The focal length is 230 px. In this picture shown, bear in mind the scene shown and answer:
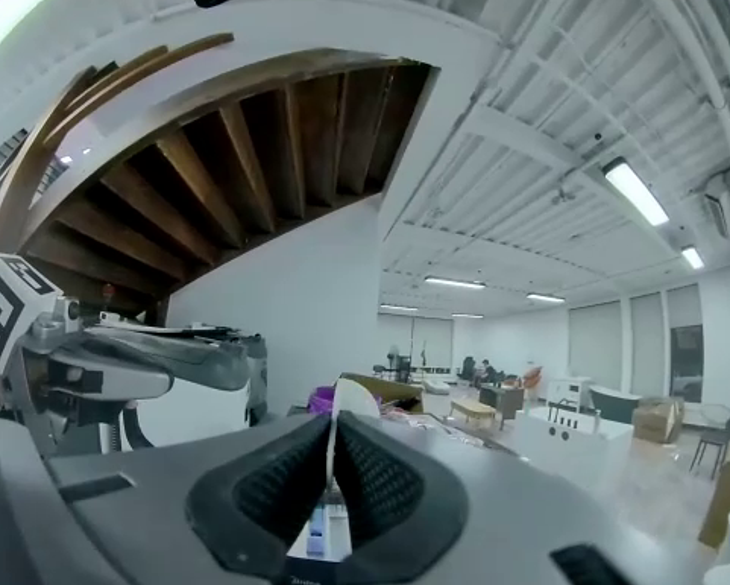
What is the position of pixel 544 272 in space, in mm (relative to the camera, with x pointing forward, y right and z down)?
(3516, 3127, -355)

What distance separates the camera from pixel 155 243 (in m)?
1.13

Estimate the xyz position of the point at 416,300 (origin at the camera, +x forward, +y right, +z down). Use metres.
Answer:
(4.623, 1.048, 0.151)

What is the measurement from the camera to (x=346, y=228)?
1974mm

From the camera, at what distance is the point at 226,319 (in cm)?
163.4

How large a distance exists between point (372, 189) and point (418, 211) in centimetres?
72.1

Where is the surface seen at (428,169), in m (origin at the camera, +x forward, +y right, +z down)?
(1.537, 0.470, -0.883)

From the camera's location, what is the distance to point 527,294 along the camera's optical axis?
4.14m

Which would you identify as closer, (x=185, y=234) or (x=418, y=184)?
(x=185, y=234)

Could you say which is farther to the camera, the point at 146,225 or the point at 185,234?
the point at 185,234

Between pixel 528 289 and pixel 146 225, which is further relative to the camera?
pixel 528 289

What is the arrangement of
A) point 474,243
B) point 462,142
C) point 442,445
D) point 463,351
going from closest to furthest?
point 442,445 → point 462,142 → point 474,243 → point 463,351

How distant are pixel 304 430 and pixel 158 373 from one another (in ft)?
1.92

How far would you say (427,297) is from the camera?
15.094 feet

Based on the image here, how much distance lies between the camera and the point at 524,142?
3.893ft

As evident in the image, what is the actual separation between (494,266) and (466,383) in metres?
2.80

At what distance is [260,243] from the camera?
174.0 centimetres

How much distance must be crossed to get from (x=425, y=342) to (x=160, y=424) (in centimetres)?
506.8

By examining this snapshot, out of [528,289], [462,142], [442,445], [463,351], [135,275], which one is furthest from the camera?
[463,351]

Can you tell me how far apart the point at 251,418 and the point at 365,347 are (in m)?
1.08

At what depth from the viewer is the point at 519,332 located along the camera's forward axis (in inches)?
185.70

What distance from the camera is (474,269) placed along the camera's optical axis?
389.1 cm

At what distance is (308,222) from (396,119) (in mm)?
1033
